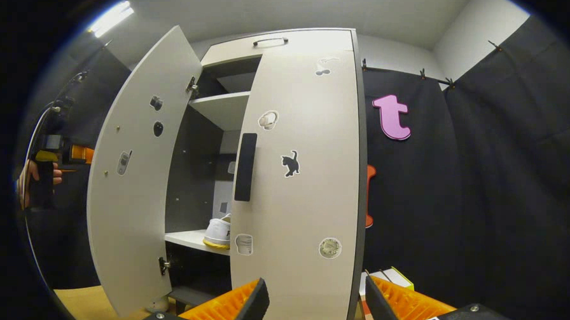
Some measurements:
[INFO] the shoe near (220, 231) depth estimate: 401 mm
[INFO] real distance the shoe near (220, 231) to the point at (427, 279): 836 mm
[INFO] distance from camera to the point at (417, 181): 707 mm
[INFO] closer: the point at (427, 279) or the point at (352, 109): the point at (352, 109)
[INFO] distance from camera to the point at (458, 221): 586 mm
